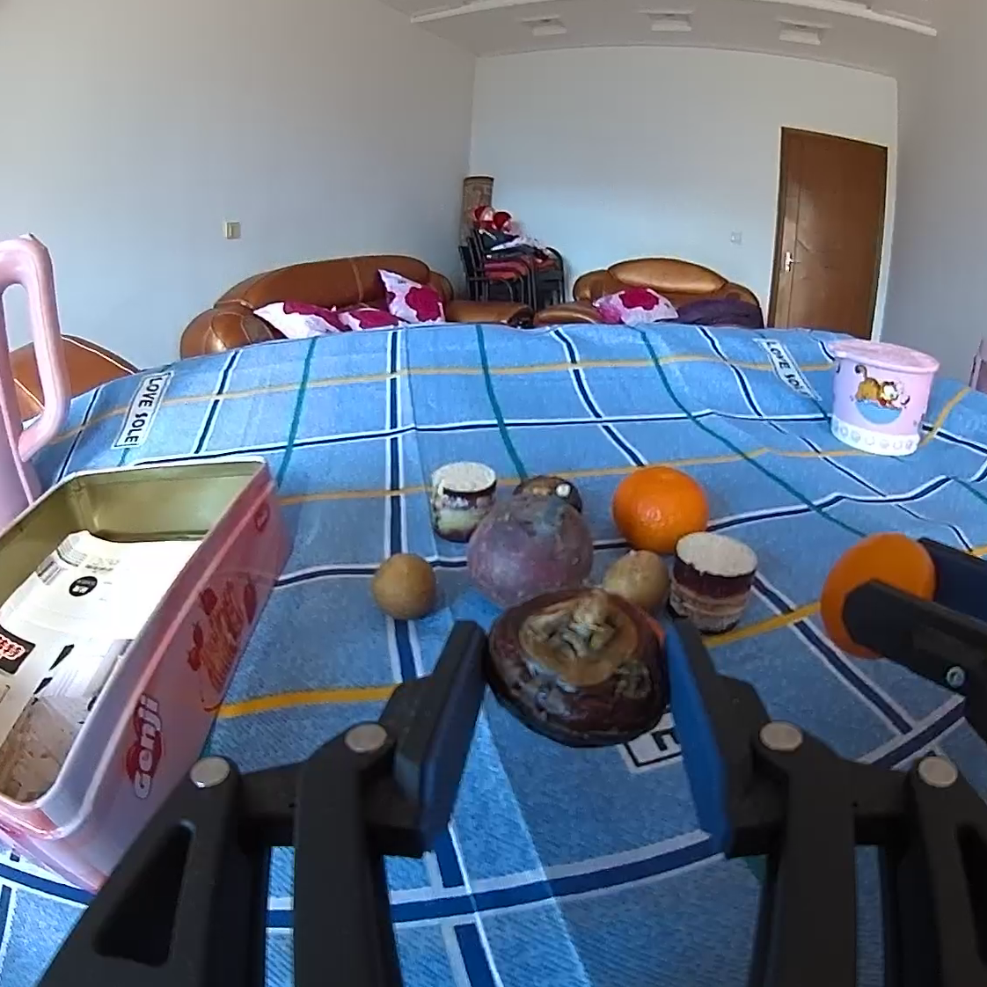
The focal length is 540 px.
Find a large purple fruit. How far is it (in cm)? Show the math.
Location: (533, 547)
Opposite edges: (469, 563), (589, 529)
Size in the image = sqrt((589 - 469)^2 + (563 - 529)^2) = 125 px
Real size ≈ 4.8 cm
Distance from the camera = focal length * real size / size in the image = 540 * 4.8 / 125 = 20.7 cm
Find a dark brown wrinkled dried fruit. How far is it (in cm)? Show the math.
Location: (572, 658)
Opposite edges: (488, 668), (664, 668)
Size in the image = 664 - 488 = 176 px
Real size ≈ 3.6 cm
Distance from the camera = focal length * real size / size in the image = 540 * 3.6 / 176 = 11.0 cm
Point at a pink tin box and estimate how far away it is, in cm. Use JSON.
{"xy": [142, 734], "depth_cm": 10.2}
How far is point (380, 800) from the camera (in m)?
0.066
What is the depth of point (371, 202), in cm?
301.0
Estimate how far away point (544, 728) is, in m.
0.104
